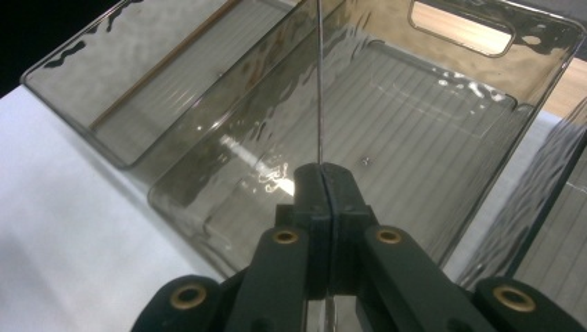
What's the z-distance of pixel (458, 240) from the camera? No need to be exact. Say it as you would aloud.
fifteen centimetres
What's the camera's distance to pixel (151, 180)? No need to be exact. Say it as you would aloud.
twenty-one centimetres
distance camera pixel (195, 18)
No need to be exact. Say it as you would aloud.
thirty-four centimetres
